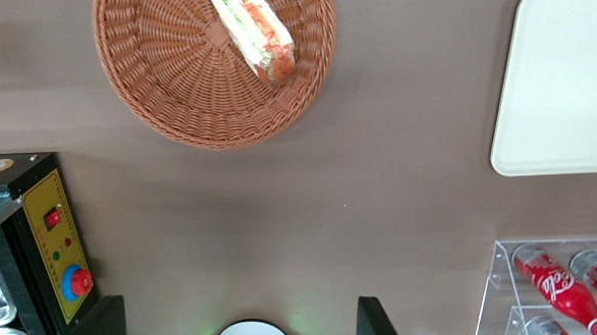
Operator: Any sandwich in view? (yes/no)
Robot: Yes.
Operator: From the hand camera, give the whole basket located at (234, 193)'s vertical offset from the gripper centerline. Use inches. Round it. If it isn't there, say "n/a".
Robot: n/a
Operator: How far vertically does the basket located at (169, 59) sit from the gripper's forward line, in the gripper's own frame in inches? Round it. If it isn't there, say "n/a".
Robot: 6 up
